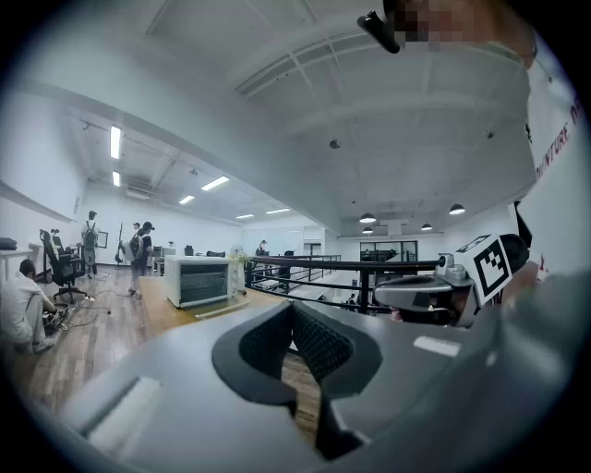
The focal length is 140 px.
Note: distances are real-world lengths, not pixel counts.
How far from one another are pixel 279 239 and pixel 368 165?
452.2 cm

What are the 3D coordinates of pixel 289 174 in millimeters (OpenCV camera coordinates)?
(-53, -1284, 2838)

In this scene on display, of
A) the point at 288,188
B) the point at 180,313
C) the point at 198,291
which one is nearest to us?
the point at 180,313

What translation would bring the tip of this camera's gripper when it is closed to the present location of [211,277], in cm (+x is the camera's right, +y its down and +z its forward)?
(-50.7, 21.6, 65.8)

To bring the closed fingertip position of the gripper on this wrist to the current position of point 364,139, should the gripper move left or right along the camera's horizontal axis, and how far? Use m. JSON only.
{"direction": "right", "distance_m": 1.641}

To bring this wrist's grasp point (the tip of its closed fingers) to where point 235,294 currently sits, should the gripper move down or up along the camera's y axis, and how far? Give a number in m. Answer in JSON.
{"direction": "down", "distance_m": 0.362}

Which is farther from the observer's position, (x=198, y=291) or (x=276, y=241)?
(x=276, y=241)

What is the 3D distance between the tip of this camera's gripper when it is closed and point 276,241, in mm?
6176

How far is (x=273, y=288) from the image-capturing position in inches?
104.91

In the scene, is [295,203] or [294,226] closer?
[295,203]

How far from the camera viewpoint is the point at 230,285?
84.7 centimetres

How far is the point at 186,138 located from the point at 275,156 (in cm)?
164.4

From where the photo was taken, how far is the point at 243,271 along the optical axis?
112.0cm

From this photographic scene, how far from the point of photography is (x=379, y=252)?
6634 millimetres

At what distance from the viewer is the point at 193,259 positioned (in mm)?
689

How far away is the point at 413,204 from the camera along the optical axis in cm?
534.1

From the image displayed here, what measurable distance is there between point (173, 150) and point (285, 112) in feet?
9.629

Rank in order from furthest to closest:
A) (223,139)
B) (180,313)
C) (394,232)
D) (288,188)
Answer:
(394,232) > (288,188) > (223,139) > (180,313)

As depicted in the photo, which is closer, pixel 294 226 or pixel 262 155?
pixel 262 155

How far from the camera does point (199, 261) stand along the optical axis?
2.244 ft

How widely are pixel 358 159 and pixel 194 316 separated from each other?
14.024 ft

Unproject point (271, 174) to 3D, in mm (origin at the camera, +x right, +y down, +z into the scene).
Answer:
(-366, -1047, 2302)

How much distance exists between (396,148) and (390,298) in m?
4.192

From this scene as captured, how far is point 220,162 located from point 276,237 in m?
4.897

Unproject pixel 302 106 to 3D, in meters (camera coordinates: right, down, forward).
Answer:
(0.191, -2.332, 2.013)

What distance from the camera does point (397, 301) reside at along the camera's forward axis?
0.144 metres

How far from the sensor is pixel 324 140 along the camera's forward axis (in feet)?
9.148
